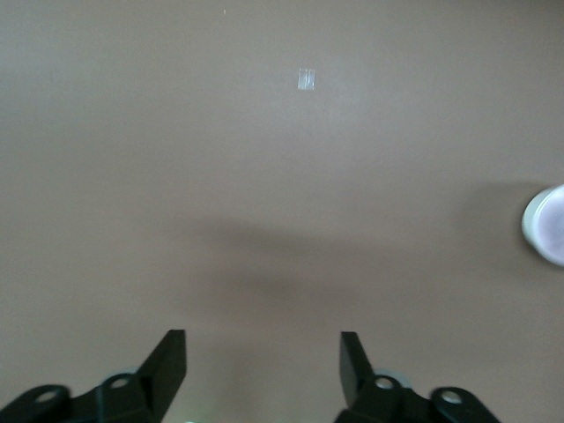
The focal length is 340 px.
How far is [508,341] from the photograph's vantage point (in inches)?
22.19

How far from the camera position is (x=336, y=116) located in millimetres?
524

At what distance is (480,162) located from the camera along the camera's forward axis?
0.52 m

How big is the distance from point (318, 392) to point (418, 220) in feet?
1.14

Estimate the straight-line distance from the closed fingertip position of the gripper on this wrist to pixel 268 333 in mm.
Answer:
453

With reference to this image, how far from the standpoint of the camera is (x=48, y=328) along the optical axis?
2.061 ft

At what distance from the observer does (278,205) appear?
0.56m

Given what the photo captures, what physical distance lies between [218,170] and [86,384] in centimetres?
48.5

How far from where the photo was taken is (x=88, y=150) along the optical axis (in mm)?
564

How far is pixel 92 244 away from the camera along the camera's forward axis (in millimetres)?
592

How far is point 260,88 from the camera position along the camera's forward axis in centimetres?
52.6

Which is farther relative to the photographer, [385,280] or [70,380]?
[70,380]

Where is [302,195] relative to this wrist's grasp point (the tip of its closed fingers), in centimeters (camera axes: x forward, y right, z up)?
(38.5, 3.9, 9.4)

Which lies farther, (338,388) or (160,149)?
(338,388)

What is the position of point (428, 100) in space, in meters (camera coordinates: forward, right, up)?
(0.509, 0.216, 0.173)

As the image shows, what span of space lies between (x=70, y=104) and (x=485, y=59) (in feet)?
2.12

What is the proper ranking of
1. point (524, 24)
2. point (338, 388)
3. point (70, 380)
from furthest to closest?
point (70, 380), point (338, 388), point (524, 24)

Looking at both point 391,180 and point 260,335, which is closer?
point 391,180

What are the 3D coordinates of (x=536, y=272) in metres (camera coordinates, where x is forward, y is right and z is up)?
(0.541, 0.402, -0.092)

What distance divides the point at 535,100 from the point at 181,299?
0.64 meters

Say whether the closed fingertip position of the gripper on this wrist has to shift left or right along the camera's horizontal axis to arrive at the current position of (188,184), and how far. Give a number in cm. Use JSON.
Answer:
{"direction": "left", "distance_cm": 14.8}

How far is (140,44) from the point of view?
20.80 inches

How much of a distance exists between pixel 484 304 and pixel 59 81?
0.78m

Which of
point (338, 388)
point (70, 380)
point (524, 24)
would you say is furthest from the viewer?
point (70, 380)

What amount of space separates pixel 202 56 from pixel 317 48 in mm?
177

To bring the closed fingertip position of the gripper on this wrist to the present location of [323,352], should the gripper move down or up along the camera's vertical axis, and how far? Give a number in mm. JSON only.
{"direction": "down", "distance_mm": 177}

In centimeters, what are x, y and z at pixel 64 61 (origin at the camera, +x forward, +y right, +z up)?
(54.2, -35.2, 24.7)
